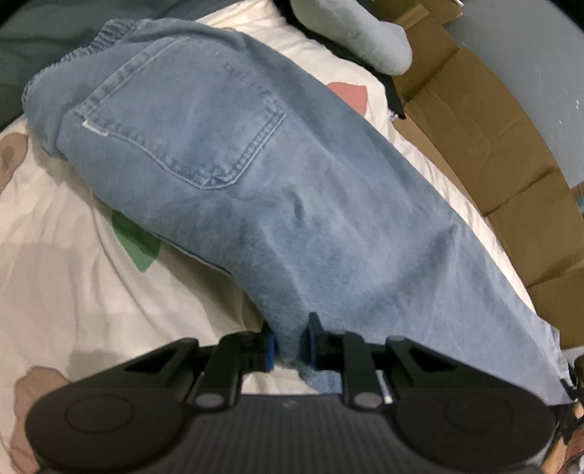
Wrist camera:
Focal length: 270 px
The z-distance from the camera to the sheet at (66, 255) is 0.167 m.
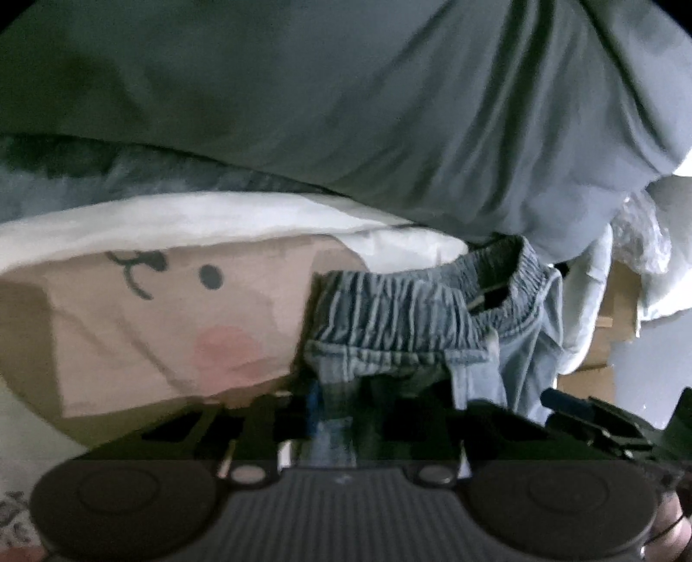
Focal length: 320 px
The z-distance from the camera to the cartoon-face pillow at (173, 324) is 0.100 m.
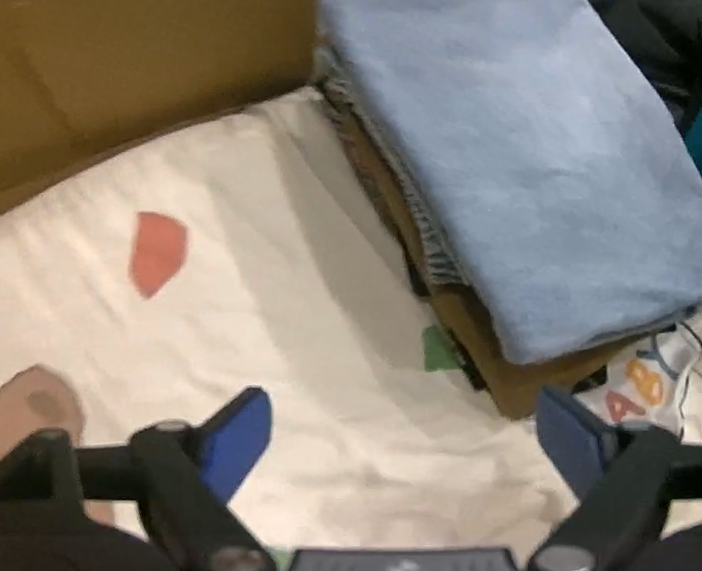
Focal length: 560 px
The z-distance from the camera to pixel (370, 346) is 0.420 m.
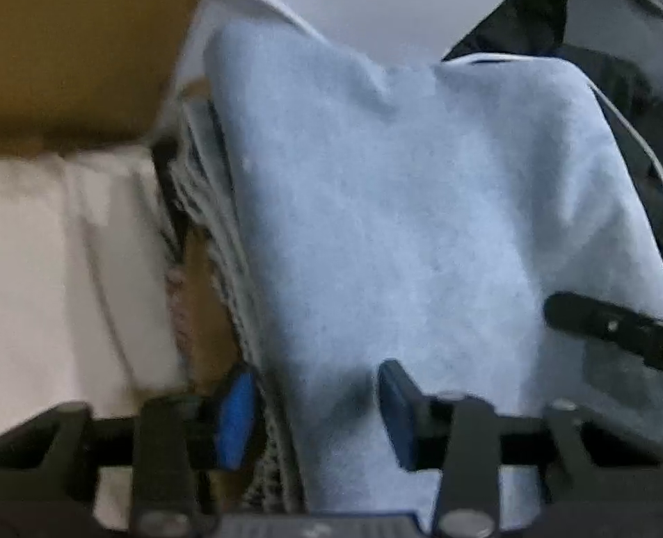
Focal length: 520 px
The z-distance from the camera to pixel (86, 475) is 0.077 m.
